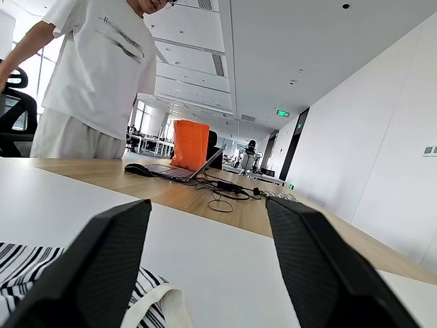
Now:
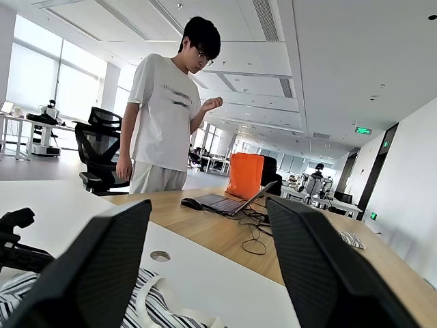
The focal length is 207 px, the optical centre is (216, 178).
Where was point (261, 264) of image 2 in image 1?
[232, 218]
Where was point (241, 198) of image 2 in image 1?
[188, 169]
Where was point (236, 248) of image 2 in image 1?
[203, 207]
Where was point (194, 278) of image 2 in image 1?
[173, 235]
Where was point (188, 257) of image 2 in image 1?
[156, 216]
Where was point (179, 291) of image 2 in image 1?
[161, 249]
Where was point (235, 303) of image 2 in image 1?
[228, 252]
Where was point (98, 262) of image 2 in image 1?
on the gripper
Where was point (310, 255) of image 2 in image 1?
on the gripper
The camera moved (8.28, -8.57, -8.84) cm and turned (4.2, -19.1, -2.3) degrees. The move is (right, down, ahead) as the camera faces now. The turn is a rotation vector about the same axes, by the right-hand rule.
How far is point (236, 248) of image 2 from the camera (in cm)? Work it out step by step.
Match in image 1: (203, 207)
Lens distortion: small
Corrected for the turn = (203, 207) rotated by (-4.2, 19.1, 2.3) degrees = (272, 225)
Disparity in x = 272 - 236 = 36 px
Pixels from centre = 272 - 216 = 56 px
Depth = (focal length × move right - pixels from centre × move ahead) / disparity = (207 × 8.28 - 56 × (-8.84)) / 36 = (1713.96 - (-495.04)) / 36 = 2209 / 36 = 61.4 cm
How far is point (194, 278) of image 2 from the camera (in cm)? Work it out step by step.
Match in image 1: (173, 235)
Lens distortion: small
Corrected for the turn = (173, 235) rotated by (-4.2, 19.1, 2.3) degrees = (240, 250)
Disparity in x = 240 - 194 = 46 px
Pixels from centre = 240 - 216 = 24 px
Depth = (focal length × move right - pixels from centre × move ahead) / disparity = (207 × 8.28 - 24 × (-8.84)) / 46 = (1713.96 - (-212.16)) / 46 = 1926.12 / 46 = 41.9 cm
